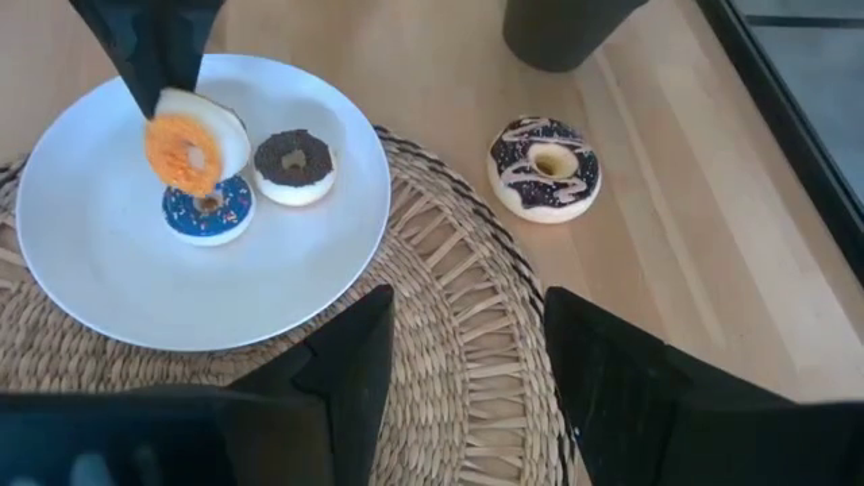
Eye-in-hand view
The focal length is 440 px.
| the orange-crumbed donut near (178, 134) physical width (mm) | 34 |
| estimated width of the chocolate-topped donut near (544, 166) (mm) | 80 |
| the chocolate-topped donut near (544, 166) to the white plate near (172, 296) straight line (mm) | 248 |
